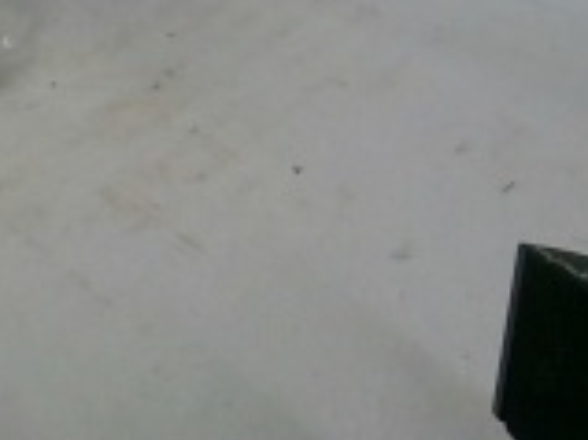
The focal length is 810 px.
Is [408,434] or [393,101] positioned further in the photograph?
[393,101]

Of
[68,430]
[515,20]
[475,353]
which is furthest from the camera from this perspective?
[515,20]

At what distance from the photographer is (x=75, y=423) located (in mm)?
132

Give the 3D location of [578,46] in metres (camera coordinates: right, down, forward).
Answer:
(0.071, -0.044, 0.230)

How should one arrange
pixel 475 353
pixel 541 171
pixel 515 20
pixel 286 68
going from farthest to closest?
pixel 515 20 > pixel 286 68 > pixel 541 171 > pixel 475 353

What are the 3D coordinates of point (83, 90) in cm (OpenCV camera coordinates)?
(-5.4, -3.3, 20.2)

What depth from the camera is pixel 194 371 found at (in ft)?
0.468

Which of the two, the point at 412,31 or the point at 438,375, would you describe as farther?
the point at 412,31

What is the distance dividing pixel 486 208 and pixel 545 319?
0.084 metres

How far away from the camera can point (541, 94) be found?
0.698 feet

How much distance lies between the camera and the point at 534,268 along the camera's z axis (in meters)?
0.101

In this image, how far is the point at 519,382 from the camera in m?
0.104

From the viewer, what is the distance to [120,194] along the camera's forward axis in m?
0.175

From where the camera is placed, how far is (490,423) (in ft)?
0.465

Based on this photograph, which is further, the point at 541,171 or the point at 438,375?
the point at 541,171

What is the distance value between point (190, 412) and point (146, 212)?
51mm

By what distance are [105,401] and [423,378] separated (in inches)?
2.19

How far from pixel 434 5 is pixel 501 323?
0.115 m

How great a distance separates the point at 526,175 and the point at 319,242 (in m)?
0.051

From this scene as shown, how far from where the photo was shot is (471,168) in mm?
190

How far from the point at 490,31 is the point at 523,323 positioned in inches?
5.74

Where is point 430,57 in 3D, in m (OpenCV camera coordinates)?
(0.033, -0.042, 0.222)

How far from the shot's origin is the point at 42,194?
17.3 centimetres
